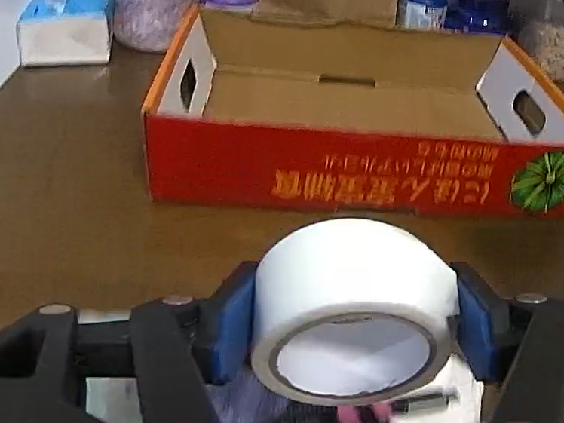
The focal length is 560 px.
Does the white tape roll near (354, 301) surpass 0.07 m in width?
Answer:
nope
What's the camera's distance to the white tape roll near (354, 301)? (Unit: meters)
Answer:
0.113 m
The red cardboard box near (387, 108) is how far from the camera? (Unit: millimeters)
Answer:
546 mm
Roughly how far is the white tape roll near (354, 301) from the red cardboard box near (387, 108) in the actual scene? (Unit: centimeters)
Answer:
43.8 cm
